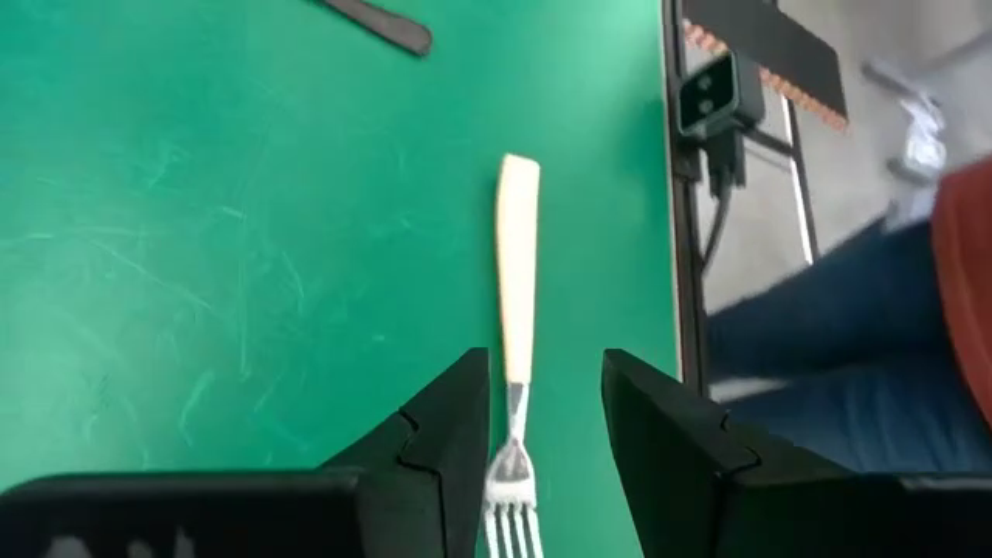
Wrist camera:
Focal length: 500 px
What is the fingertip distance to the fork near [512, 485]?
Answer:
4.6 in
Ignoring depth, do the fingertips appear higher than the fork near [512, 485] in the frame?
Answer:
yes
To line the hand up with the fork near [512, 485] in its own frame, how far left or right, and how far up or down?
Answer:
left: 0.2 in / down: 3.7 in
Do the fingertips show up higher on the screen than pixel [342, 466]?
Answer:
yes
